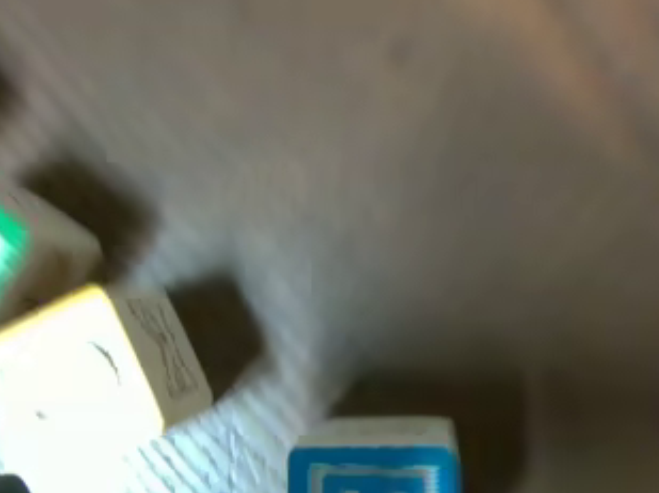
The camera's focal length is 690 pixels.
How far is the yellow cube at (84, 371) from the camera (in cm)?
12.8
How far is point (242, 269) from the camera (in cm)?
15.6
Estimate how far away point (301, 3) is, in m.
0.158
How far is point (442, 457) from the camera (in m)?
0.121
